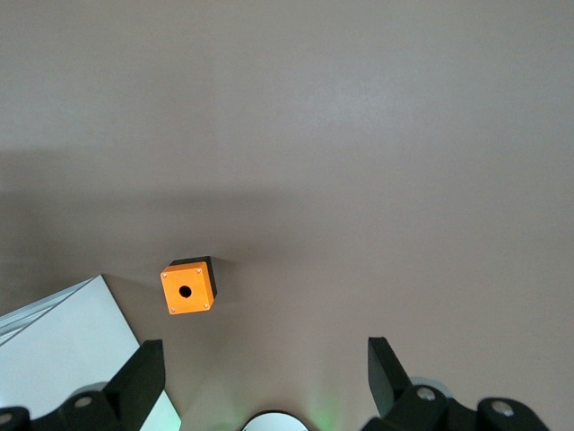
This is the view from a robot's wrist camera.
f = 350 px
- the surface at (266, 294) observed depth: 25.7 inches.
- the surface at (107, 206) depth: 24.6 inches.
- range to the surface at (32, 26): 22.1 inches.
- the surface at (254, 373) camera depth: 27.3 inches.
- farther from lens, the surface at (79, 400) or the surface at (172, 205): The surface at (172, 205).
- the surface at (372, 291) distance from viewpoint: 25.5 inches.
